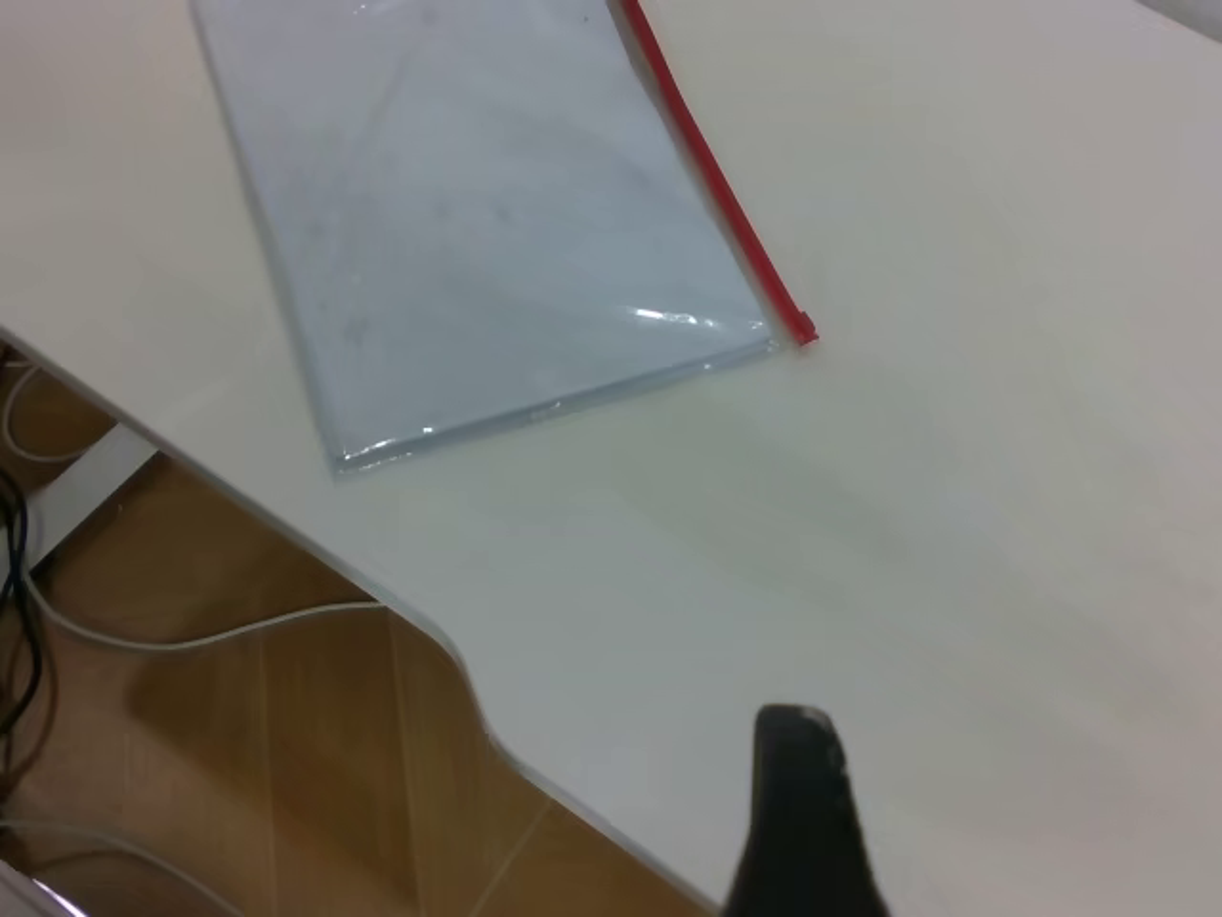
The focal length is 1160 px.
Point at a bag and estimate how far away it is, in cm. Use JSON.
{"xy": [480, 209], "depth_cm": 58.3}
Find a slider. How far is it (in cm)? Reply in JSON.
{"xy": [802, 333], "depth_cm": 56.4}
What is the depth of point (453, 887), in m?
1.182
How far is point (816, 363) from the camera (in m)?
0.559
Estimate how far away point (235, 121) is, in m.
0.596
